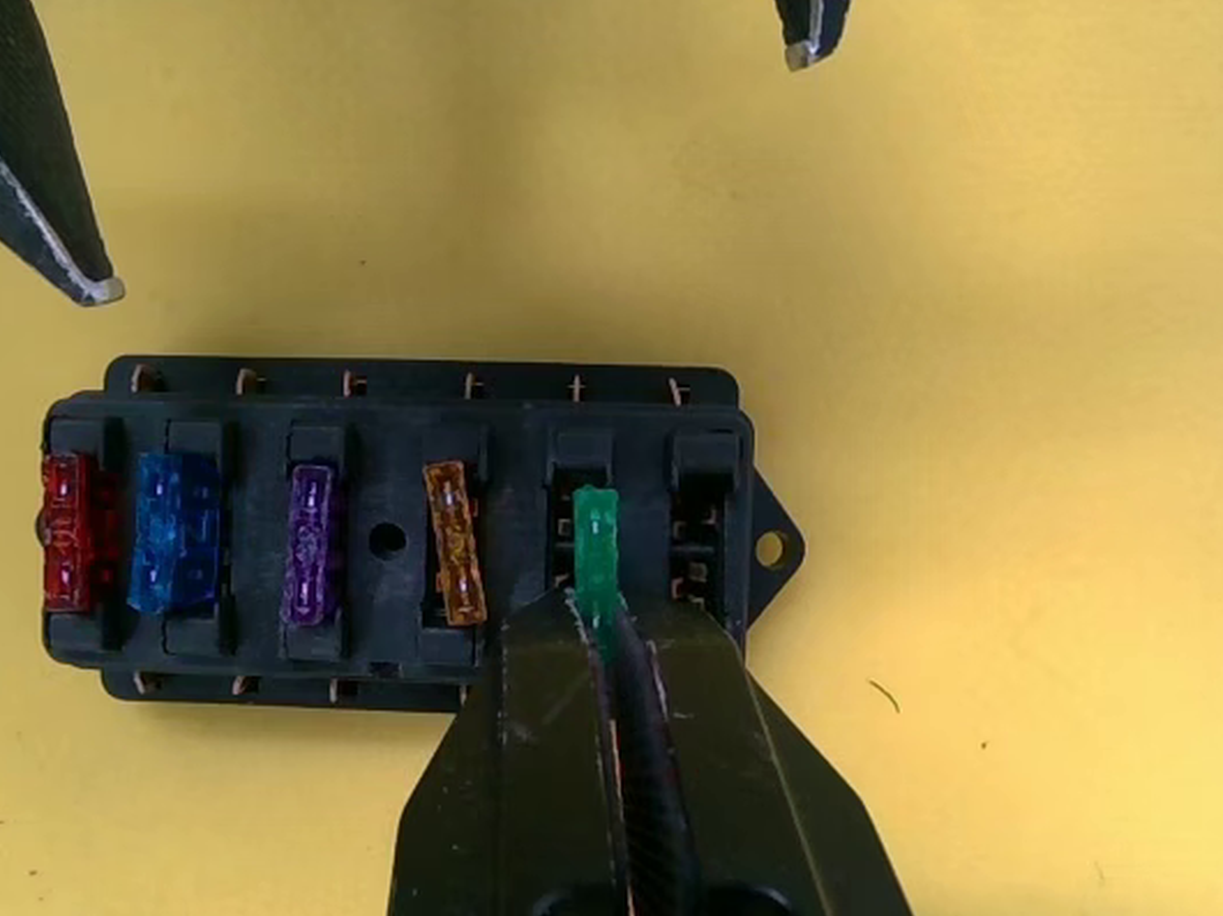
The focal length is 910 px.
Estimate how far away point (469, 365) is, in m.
0.132
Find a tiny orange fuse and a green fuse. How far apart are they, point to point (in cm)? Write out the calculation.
Tiny orange fuse: pixel (460, 582), depth ≈ 12.0 cm
Green fuse: pixel (598, 598), depth ≈ 10.3 cm
Gap in the image plane ≈ 1.7 cm
Depth gap = 12.0 − 10.3 = 1.7 cm
Distance = √(gap in the image plane² + depth gap²) = √(1.7² + 1.7²) = 2.4 cm
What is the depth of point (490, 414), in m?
0.124
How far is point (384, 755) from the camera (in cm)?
13.8
